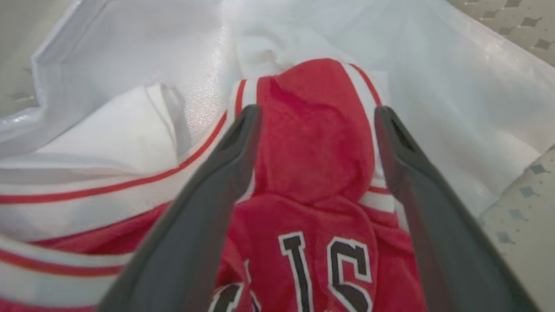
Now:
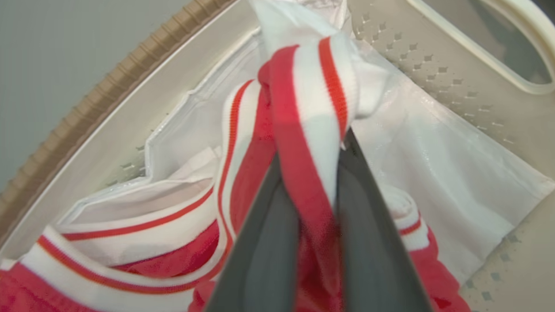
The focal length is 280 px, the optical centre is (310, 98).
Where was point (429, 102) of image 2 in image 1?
[436, 4]
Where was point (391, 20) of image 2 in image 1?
out of view
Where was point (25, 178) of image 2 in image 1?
out of view
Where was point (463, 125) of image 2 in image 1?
[481, 31]
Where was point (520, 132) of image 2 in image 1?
out of view
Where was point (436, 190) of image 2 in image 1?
[443, 115]
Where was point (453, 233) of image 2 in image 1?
[462, 165]
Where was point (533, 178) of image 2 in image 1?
out of view
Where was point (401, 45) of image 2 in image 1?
out of view
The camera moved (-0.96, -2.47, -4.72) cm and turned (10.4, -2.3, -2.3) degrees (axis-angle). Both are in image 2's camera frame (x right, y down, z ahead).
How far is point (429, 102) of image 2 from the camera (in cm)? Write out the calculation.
Same point in image 1: (436, 4)
Lens distortion: small
Corrected for the turn = (436, 4) rotated by (-10.4, 2.3, 2.3) degrees = (447, 62)
Disparity in y = 62 − 102 = -40 px
Pixels from centre = 62 − 98 = -36 px
Depth = (focal length × move down − pixels from centre × move ahead) / disparity = (280 × (-2.47) − (-36) × (-4.72)) / (-40) = (-691.6 − 169.92) / (-40) = -861.52 / (-40) = 21.5 cm
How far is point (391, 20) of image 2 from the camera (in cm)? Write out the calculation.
Same point in image 1: out of view, so can't triangulate
Estimated depth ≈ 17.9 cm
